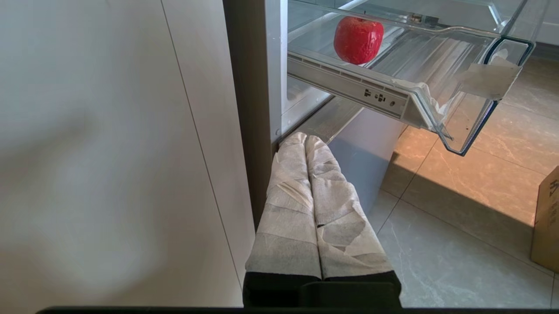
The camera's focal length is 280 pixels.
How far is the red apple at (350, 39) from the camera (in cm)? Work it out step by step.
Actual size ≈ 7.3 cm
Opposite edges: (334, 35), (379, 46)
Apparent size = √((379 − 334)² + (46 − 35)²) = 46 px
Depth = focal length × actual size ÷ apparent size = 280 × 7.3 ÷ 46 = 44.4 cm
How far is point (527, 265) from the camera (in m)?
1.08
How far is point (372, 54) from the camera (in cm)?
44.8
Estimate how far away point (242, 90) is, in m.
0.36
